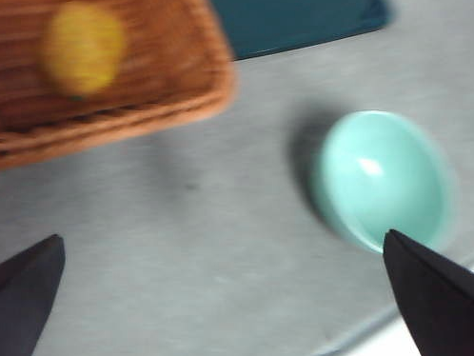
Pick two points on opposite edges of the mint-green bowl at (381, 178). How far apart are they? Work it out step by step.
Physical size ≈ 12.2 cm
Edges: (311, 181), (452, 181)
Apparent size = 452 - 311 = 141 px
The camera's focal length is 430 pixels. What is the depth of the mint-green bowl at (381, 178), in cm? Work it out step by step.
Depth = focal length * physical size / apparent size = 430 * 12.2 / 141 = 37.2 cm
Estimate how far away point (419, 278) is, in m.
0.101
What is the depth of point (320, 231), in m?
0.374
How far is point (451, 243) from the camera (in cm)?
42.4
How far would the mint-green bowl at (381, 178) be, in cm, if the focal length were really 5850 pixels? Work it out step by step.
Depth = focal length * physical size / apparent size = 5850 * 12.2 / 141 = 506.2 cm
